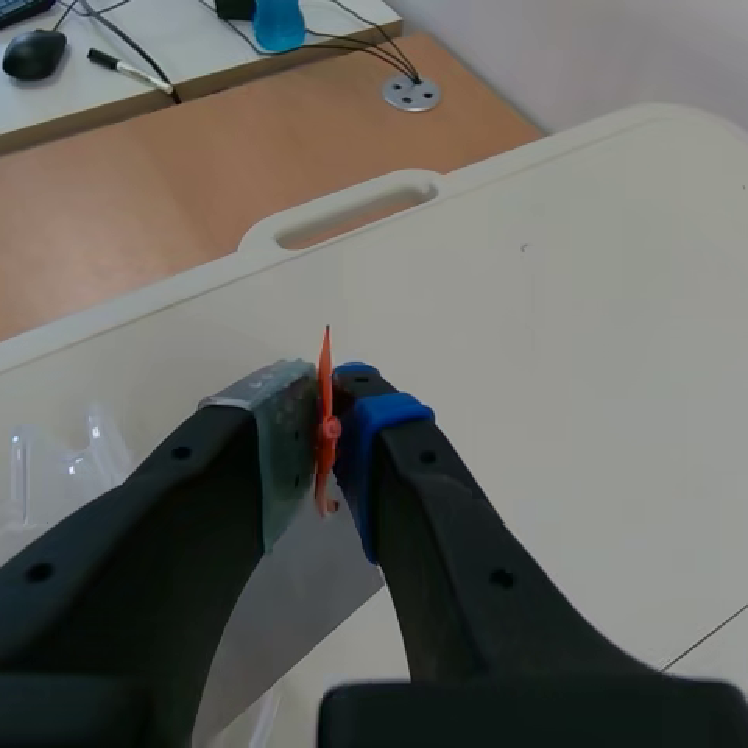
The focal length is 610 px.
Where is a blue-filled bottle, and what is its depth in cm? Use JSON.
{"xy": [281, 30], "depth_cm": 77.3}
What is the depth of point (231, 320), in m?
0.303
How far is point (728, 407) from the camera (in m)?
0.292
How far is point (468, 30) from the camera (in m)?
0.779
